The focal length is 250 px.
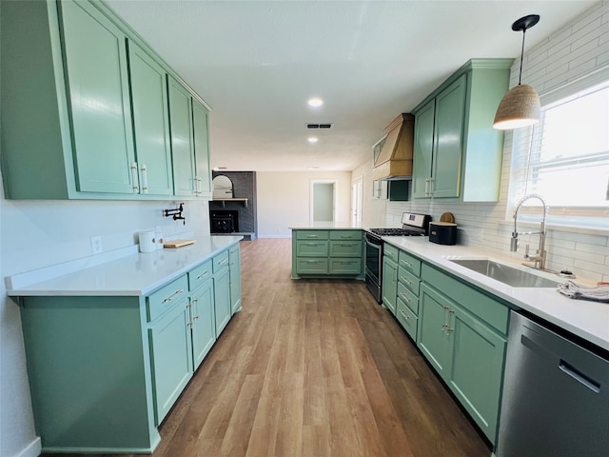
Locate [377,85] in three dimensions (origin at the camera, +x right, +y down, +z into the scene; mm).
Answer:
(675, -1328, 2283)

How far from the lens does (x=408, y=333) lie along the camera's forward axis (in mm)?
2357

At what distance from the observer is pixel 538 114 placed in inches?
54.2

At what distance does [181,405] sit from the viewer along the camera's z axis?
163 cm

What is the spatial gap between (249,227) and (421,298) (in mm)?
6927

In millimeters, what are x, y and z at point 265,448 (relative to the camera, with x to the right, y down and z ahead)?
(-210, 1201, 1342)

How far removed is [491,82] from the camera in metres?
1.97

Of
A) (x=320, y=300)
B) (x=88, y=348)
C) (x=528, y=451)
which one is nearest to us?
(x=528, y=451)

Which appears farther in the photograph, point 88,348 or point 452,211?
point 452,211

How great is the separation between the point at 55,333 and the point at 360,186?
686 centimetres

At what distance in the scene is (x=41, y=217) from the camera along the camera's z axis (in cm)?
132

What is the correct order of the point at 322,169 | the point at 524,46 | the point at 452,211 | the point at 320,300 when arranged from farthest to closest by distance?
1. the point at 322,169
2. the point at 320,300
3. the point at 452,211
4. the point at 524,46

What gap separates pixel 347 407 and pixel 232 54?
2584 mm

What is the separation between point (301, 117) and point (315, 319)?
2473 mm

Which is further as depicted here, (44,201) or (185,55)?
(185,55)

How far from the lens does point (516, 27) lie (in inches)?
60.1

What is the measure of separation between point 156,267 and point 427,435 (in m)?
1.93

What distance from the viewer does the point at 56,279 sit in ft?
4.40

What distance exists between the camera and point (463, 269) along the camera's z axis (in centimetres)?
155

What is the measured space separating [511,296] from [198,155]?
2.79 metres

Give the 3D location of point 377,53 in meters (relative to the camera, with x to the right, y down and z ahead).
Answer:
(0.53, -1.27, 1.79)

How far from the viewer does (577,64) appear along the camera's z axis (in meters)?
1.50
